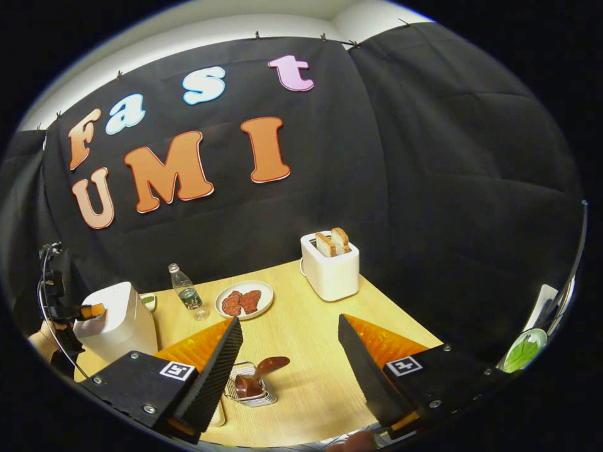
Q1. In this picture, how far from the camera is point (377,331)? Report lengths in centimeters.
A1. Around 10.5 cm

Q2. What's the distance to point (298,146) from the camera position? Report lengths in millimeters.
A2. Around 794 mm

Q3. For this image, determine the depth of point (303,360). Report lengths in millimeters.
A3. Around 357 mm

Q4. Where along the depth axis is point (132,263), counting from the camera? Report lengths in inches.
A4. Around 27.5 in

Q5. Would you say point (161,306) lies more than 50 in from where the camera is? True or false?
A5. False

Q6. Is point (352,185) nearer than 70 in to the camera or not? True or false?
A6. True

